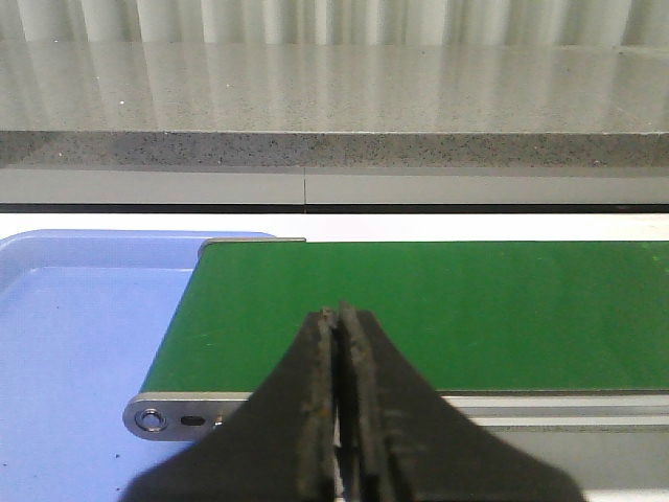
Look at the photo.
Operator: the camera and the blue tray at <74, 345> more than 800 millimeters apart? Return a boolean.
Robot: false
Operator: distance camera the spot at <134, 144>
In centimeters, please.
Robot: Somewhere near 53.9 centimeters.
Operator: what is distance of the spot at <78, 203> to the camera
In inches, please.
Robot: Estimated at 22.8 inches.
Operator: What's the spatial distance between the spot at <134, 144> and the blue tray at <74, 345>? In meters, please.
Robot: Estimated: 0.238 meters.
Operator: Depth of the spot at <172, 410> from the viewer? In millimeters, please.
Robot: I'd say 248 millimeters.
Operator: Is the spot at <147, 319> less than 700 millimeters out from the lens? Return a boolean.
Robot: true
